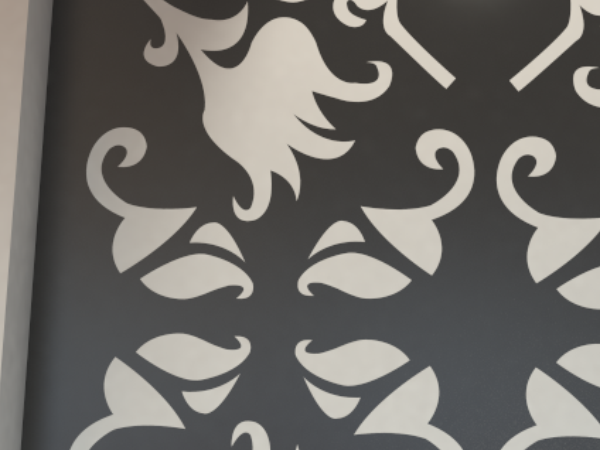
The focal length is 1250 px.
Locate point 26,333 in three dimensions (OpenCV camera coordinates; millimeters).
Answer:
(-718, 288, 3363)

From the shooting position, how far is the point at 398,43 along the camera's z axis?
3.50 meters

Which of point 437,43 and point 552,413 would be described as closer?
point 552,413

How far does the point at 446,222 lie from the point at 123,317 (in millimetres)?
896

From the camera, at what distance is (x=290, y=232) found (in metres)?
3.39

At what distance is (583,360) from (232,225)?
1002 millimetres

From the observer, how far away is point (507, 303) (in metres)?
3.29

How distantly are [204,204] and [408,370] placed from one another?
71 cm

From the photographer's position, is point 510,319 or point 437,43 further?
point 437,43

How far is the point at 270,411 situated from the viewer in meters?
3.28

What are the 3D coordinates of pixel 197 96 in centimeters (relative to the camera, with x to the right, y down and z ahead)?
(-28, -35, 351)

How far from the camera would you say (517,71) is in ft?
11.3

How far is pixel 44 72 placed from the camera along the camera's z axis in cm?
354

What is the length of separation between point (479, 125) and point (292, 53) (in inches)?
21.7

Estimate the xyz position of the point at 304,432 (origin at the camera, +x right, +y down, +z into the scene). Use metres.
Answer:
(0.01, 0.54, 3.25)

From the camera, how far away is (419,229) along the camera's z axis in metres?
3.36

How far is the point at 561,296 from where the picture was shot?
3.28m

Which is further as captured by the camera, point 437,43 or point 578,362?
point 437,43

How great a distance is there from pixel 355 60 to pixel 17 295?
1.10 meters

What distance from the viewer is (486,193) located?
337 cm

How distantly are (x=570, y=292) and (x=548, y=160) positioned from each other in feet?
1.20
